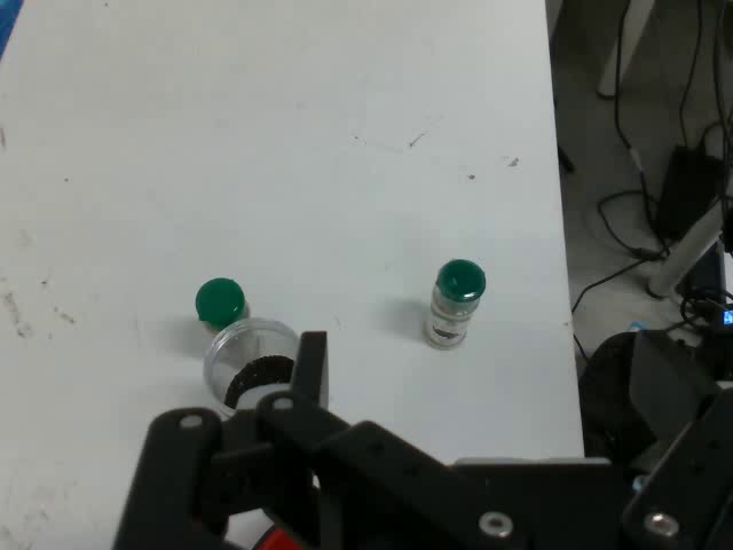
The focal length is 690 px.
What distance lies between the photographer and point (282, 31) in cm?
78.0

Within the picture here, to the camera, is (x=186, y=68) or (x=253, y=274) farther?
(x=186, y=68)

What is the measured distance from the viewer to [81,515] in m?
0.54

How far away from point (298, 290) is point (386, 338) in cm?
9.3

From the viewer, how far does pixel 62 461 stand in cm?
56.1

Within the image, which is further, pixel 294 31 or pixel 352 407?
pixel 294 31

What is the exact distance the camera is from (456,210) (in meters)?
0.67

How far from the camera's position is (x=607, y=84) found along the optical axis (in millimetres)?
1410

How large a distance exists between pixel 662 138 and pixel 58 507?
4.063 ft

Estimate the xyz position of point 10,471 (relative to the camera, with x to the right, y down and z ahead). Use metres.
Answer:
(-0.284, 0.157, 0.557)

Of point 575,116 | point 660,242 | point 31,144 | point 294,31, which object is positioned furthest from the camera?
point 575,116

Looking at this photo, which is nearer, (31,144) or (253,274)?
(253,274)

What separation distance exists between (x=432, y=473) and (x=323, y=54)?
71.4cm

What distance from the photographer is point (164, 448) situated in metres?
0.12

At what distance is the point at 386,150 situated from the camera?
705mm

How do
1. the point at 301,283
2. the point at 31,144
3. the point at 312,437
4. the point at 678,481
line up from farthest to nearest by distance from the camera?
the point at 31,144 > the point at 301,283 > the point at 312,437 > the point at 678,481

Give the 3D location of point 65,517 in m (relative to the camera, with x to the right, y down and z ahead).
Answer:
(-0.234, 0.189, 0.542)

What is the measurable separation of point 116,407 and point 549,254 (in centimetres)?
40.6

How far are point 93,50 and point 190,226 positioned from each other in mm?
258

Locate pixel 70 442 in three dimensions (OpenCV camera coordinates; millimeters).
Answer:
(-241, 137, 568)

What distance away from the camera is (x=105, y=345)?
60.6 cm

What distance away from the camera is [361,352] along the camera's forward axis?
60.5 centimetres

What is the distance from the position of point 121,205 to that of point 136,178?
34mm
